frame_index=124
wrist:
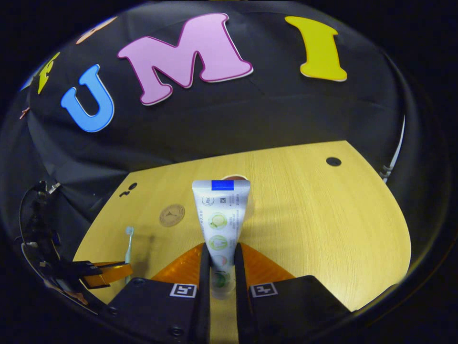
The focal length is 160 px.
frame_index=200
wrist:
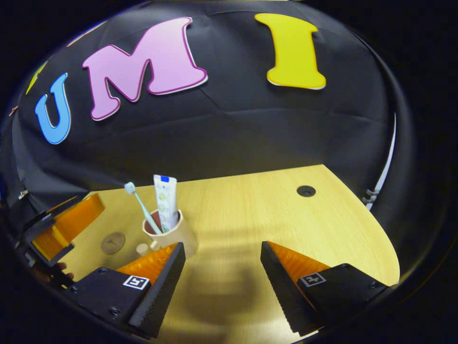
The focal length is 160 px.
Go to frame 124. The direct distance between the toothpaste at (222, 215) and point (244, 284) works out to 2.2in.
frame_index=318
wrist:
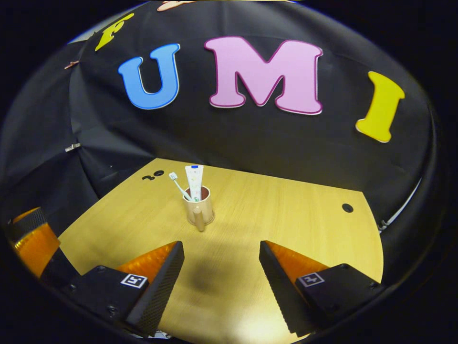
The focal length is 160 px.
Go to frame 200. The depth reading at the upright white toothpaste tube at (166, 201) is 9.7in.
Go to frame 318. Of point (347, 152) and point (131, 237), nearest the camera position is point (131, 237).
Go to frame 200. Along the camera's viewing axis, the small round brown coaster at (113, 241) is 11.4in out.
